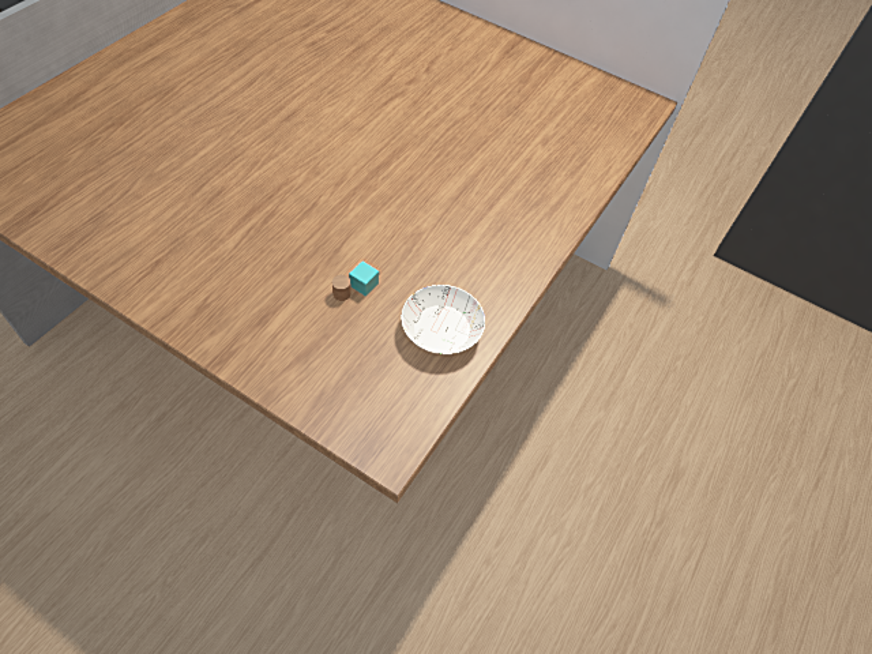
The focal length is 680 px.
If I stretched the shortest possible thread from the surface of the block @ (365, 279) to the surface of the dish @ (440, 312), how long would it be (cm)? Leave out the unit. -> 7.5
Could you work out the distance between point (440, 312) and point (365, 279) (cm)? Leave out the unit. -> 14.2
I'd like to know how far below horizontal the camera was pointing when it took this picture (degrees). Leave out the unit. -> 55
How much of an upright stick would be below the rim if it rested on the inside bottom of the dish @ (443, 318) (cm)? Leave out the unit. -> 3.0
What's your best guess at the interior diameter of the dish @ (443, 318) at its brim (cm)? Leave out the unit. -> 13.9
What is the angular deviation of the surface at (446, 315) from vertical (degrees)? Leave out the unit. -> 90
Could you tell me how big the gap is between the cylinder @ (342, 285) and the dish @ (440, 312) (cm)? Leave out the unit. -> 10.3
